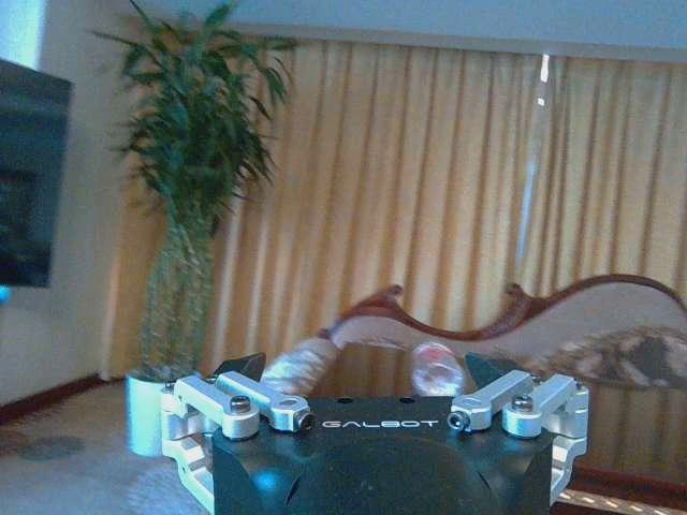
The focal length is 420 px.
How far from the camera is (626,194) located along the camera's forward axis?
2464 mm

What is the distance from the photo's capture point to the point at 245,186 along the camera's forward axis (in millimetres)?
2630

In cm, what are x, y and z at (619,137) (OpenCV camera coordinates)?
(162.1, -74.1, 247.6)

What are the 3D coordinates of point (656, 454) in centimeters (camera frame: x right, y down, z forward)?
(34.8, 21.4, 46.9)

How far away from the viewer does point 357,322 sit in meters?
2.015

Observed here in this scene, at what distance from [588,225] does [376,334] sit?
1.509m

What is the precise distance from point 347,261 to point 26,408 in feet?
6.112

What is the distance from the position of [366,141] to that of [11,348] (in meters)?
2.181

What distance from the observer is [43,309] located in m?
2.193

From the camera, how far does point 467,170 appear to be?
99.76 inches

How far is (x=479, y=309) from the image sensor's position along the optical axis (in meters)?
2.502

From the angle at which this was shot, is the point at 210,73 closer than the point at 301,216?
Yes

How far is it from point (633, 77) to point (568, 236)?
1.013 metres

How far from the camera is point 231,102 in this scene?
81.57 inches

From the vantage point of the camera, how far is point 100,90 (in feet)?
7.817

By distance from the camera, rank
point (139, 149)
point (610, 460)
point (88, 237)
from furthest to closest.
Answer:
point (88, 237), point (139, 149), point (610, 460)

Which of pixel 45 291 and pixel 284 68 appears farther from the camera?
pixel 284 68
